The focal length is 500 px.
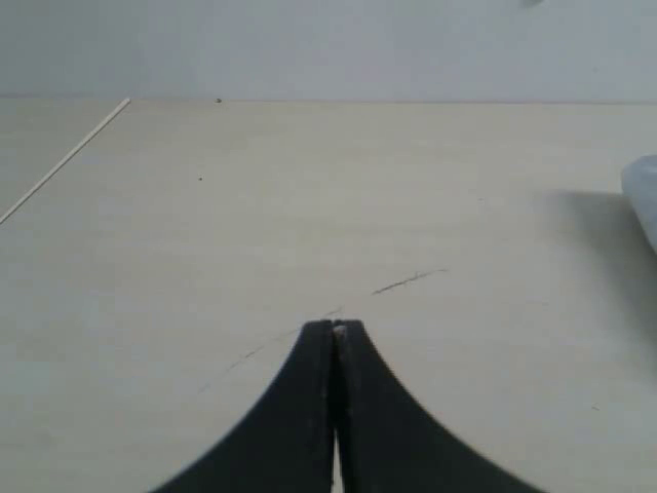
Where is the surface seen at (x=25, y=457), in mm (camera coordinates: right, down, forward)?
(-171, 133, 289)

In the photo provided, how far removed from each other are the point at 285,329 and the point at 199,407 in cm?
7.7

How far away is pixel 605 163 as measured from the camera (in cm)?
52.0

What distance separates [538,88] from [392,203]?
307 millimetres

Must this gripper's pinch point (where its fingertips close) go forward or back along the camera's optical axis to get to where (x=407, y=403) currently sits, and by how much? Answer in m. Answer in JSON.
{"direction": "back", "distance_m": 0.039}

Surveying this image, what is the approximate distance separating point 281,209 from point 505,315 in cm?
22.2

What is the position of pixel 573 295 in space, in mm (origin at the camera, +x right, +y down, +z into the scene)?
(180, 52, 372)

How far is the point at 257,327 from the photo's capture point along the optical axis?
360mm

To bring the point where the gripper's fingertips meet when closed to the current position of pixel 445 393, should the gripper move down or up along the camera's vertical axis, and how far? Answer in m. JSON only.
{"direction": "down", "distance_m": 0.071}

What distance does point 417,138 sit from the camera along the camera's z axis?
0.588 m

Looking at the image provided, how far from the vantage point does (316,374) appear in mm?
90

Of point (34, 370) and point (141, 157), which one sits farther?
point (141, 157)

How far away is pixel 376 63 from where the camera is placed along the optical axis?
649 millimetres

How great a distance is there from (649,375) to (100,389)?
34.2 cm

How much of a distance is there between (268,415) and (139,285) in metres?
0.352

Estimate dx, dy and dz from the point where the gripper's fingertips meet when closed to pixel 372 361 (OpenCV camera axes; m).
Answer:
(0.007, -0.006, -0.025)

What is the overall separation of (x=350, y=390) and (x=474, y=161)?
19.07 inches

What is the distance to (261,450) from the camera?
68 millimetres

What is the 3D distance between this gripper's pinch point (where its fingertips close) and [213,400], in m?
0.220

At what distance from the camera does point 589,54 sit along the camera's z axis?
24.24 inches

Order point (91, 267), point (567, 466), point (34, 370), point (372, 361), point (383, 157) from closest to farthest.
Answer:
point (372, 361) < point (567, 466) < point (34, 370) < point (91, 267) < point (383, 157)

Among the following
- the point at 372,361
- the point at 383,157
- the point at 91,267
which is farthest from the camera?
the point at 383,157

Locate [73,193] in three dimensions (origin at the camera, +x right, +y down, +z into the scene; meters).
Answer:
(-0.257, -0.030, 0.517)

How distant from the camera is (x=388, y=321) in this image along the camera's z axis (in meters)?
0.358

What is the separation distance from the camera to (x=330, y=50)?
647 mm

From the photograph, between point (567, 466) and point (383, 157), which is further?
point (383, 157)

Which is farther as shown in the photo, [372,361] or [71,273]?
[71,273]
